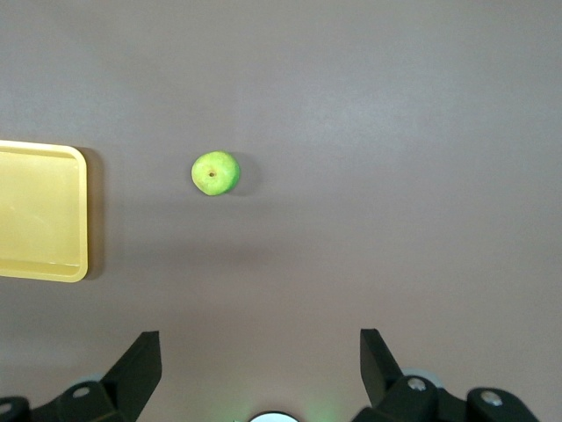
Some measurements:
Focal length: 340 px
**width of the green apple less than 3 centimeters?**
no

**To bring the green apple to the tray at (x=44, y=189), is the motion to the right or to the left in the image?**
left

